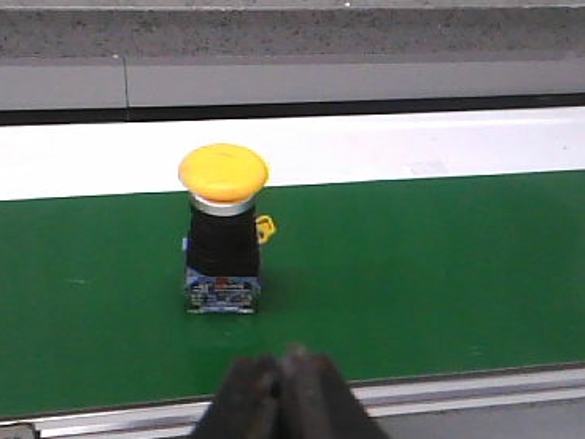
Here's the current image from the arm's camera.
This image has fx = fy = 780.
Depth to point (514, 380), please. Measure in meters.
about 0.346 meters

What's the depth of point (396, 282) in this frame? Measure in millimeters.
about 387 millimeters

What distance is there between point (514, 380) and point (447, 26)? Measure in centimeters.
about 34.8 centimeters

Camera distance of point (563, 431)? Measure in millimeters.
about 406 millimeters

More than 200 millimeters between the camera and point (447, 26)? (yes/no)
yes

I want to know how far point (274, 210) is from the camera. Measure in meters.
about 0.427 meters

